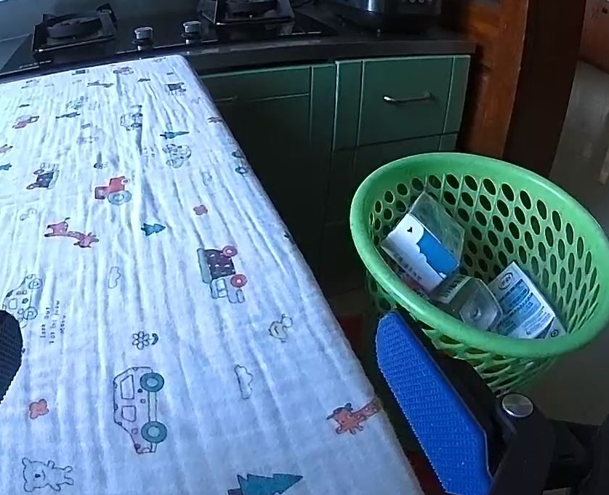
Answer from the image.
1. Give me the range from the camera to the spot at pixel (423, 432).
About 3.6 inches.
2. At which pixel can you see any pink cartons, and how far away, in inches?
I can't find the pink cartons in this picture.
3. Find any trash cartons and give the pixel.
(430, 251)
